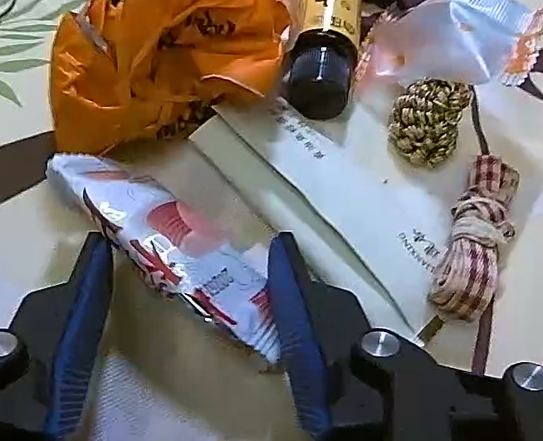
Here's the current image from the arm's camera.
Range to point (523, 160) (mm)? Somewhere near 161 mm.
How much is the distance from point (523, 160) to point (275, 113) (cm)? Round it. 9 cm
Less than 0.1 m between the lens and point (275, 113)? no
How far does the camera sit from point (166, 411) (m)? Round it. Depth: 0.11 m.
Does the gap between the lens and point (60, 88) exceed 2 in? yes
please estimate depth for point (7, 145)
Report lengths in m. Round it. It's about 0.15 m away.
